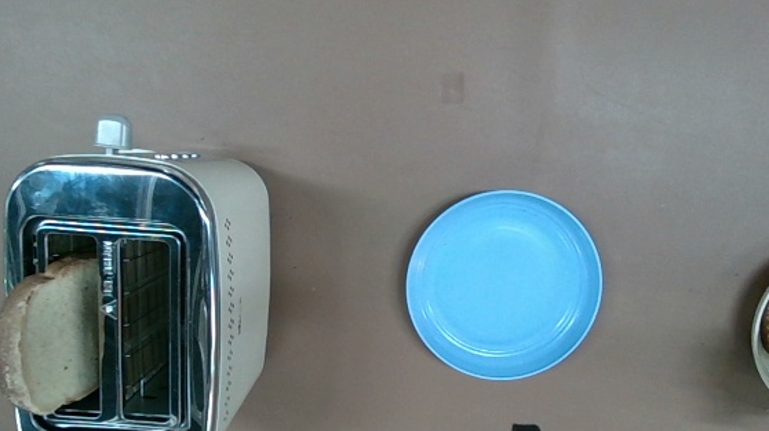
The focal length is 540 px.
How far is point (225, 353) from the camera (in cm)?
40.8
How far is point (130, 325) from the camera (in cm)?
39.6
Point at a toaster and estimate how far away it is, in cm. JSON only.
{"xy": [172, 225], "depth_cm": 36.9}
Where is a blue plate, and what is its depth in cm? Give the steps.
Position in the image: (503, 273)
Edges: (407, 285), (601, 285)
Span in the image = 601 − 407 = 194 px
Physical span ≈ 19.8 cm
Distance = focal length × physical span / span in the image = 540 × 19.8 / 194 = 55.1 cm
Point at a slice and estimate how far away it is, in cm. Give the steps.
Position in the image: (47, 347)
Edges: (47, 269), (47, 413)
Span in the image = 413 − 269 = 144 px
Physical span ≈ 10.0 cm
Distance = focal length × physical span / span in the image = 540 × 10.0 / 144 = 37.5 cm
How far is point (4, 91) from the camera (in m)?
0.532
